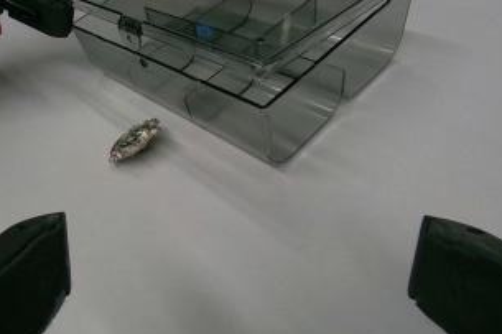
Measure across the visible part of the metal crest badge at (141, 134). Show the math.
Actual span ≈ 3.9 cm
Edge pixels: (110, 161), (159, 120)
Span in pixels = sqrt((159 - 110)^2 + (161 - 120)^2) = 64 px
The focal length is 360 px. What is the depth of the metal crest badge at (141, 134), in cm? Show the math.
Depth = focal length * actual span / span in pixels = 360 * 3.9 / 64 = 21.9 cm
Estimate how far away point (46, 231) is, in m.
0.072
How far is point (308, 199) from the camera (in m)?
0.173
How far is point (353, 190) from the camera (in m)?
0.171
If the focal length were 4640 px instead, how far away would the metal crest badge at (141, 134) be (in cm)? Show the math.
Depth = focal length * actual span / span in pixels = 4640 * 3.9 / 64 = 282.8 cm
